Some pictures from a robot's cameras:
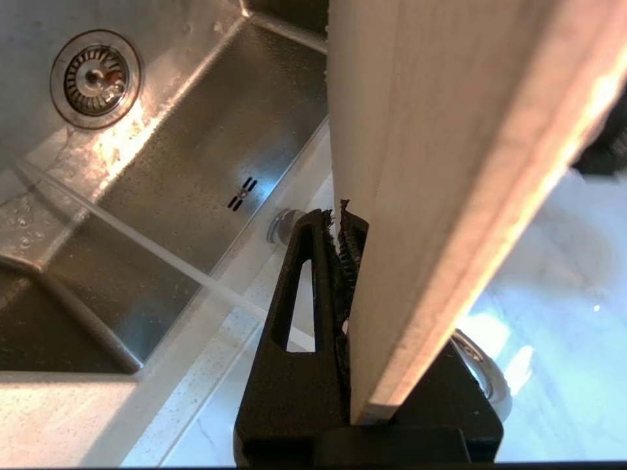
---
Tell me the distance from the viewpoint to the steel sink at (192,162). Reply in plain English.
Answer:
Depth: 56.6 centimeters.
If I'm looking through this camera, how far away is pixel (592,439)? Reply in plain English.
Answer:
I'd estimate 53.3 centimeters.
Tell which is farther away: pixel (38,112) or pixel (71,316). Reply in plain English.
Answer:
Pixel (71,316) is the farther one.
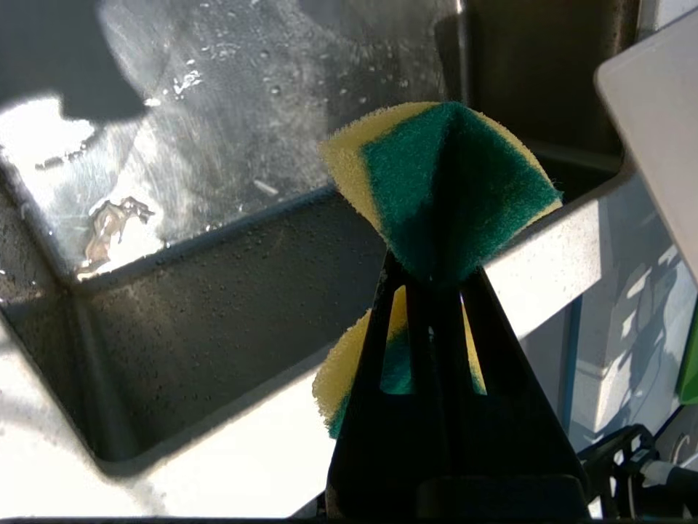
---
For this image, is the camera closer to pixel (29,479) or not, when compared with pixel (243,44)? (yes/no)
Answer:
yes
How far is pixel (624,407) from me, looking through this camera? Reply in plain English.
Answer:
I'd estimate 64.4 centimeters.
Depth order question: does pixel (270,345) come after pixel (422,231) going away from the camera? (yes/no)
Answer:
yes
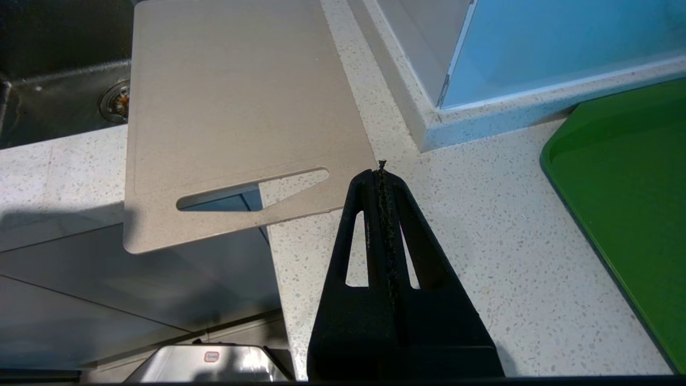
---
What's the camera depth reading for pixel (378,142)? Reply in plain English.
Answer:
About 37.5 centimeters from the camera.
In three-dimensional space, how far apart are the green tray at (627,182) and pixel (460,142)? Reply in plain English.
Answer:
The distance is about 17.3 centimeters.
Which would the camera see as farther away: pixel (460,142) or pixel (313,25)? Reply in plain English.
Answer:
Pixel (313,25), I'd say.
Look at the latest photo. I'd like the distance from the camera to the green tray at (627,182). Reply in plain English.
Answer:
Estimated at 35.4 centimeters.
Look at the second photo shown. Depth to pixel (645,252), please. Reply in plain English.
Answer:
I'd say 51.9 centimeters.
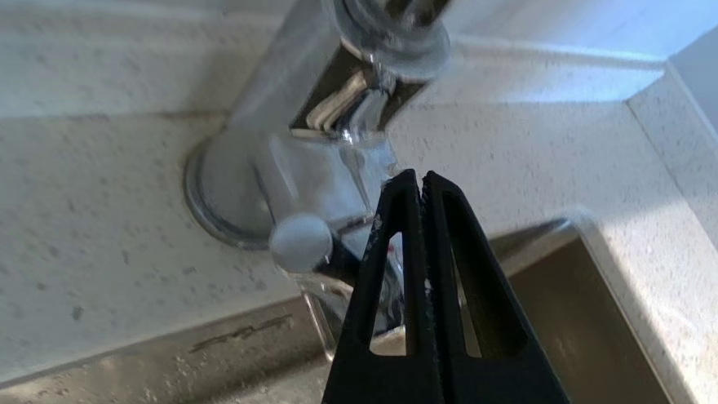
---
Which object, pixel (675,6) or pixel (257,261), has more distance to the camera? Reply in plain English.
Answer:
My answer is pixel (675,6).
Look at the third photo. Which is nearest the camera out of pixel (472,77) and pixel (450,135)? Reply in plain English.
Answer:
Pixel (472,77), it seems.
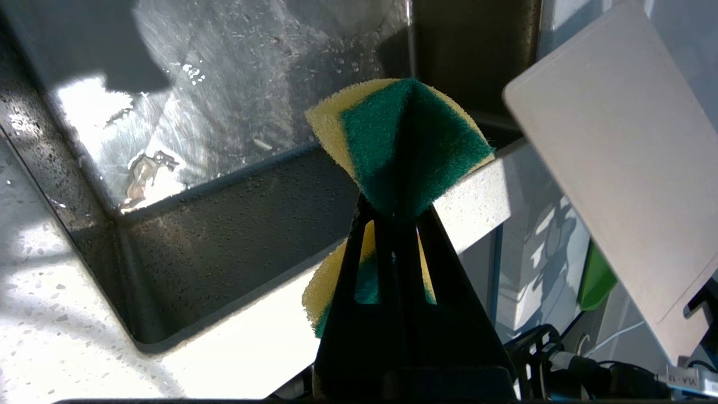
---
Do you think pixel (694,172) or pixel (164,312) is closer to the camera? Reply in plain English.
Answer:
pixel (164,312)
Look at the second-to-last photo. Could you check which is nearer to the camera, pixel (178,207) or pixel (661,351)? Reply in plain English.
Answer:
Pixel (178,207) is nearer.
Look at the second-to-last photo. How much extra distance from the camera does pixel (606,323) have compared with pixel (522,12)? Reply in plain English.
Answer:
The gap is 5.5 centimeters.
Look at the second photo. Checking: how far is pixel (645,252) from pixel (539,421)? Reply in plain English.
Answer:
~54.2 centimeters
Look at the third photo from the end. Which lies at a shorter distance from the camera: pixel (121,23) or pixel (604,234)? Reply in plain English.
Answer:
Pixel (604,234), I think.
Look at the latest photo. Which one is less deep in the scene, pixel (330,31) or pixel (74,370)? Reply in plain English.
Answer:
pixel (74,370)
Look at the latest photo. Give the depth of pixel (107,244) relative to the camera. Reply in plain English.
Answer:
29.6 centimeters from the camera.
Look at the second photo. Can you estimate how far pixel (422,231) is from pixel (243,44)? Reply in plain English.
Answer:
roughly 39.0 centimeters
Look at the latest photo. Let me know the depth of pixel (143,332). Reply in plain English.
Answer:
I'd estimate 25.2 centimeters.
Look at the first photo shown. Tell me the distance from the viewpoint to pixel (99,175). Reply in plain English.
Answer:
54.0 centimeters or so.
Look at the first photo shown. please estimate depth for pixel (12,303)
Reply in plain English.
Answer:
47.7 centimeters, roughly.
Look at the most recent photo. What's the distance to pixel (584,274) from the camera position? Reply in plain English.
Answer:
Roughly 80.8 centimeters from the viewpoint.
